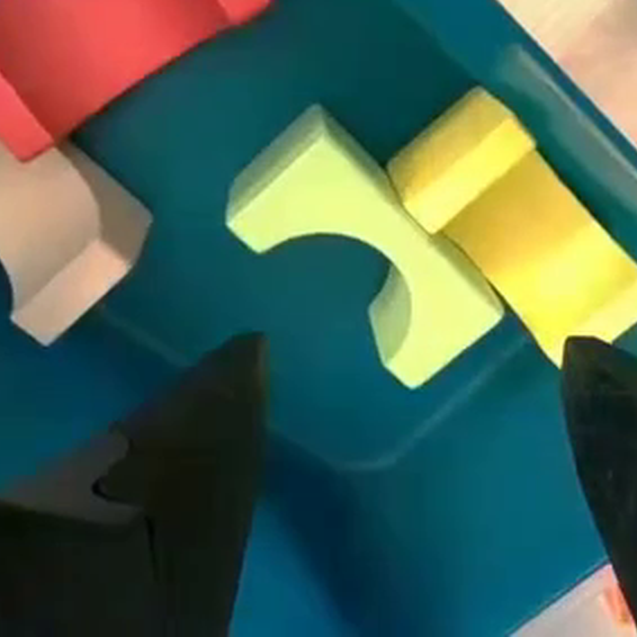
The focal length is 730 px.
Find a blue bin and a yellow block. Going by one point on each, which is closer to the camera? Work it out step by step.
Blue bin: pixel (426, 536), depth ≈ 19.4 cm
Yellow block: pixel (476, 140), depth ≈ 15.1 cm
Compare the depths: 15.1 < 19.4
Closer: yellow block
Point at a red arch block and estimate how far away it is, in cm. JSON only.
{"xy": [46, 50], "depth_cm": 14.0}
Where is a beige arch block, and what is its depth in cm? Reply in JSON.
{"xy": [61, 223], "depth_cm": 15.8}
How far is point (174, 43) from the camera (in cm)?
14.6
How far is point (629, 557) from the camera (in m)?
0.084
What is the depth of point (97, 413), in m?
0.171
